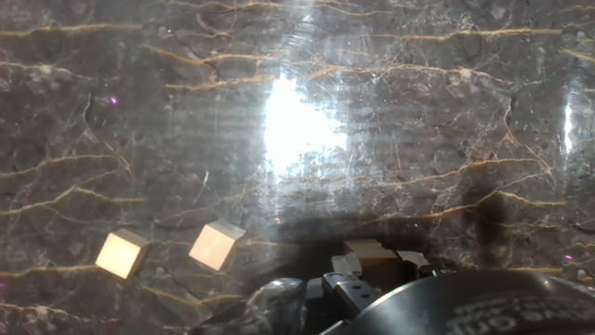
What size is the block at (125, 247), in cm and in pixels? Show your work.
Real size ≈ 2.4 cm
Endpoints: (113, 273), (132, 233)
Apparent size = √((132 − 113)² + (273 − 233)²) = 44 px
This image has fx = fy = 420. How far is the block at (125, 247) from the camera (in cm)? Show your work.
Distance from the camera = focal length × real size ÷ apparent size = 420 × 2.4 ÷ 44 = 22.9 cm
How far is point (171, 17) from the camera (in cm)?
26.0
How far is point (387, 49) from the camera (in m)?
0.26
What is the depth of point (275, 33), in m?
0.26
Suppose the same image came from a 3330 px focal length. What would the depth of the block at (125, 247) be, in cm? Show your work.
Distance from the camera = focal length × real size ÷ apparent size = 3330 × 2.4 ÷ 44 = 181.6 cm
